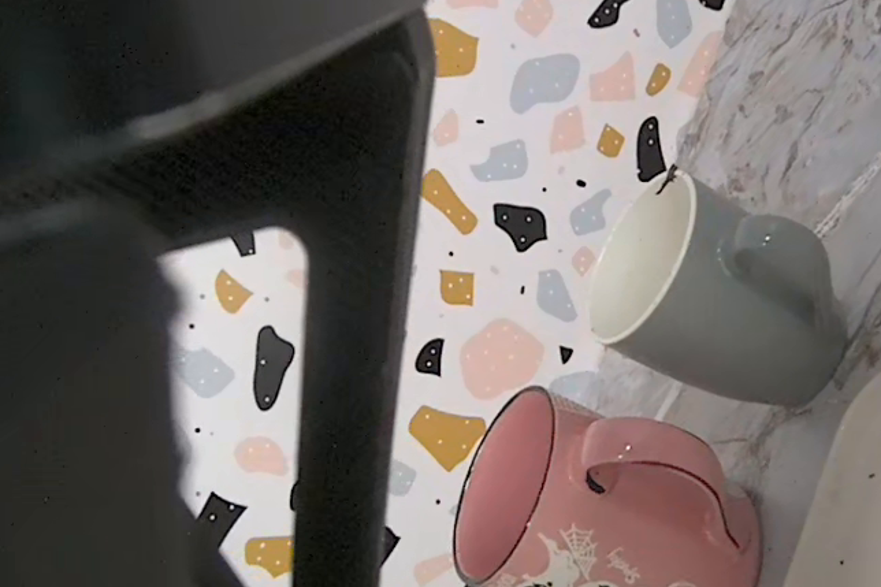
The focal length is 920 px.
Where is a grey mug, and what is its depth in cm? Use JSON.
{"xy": [725, 294], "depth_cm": 38.3}
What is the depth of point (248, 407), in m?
0.60
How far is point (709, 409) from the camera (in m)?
0.50
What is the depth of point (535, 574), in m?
0.38
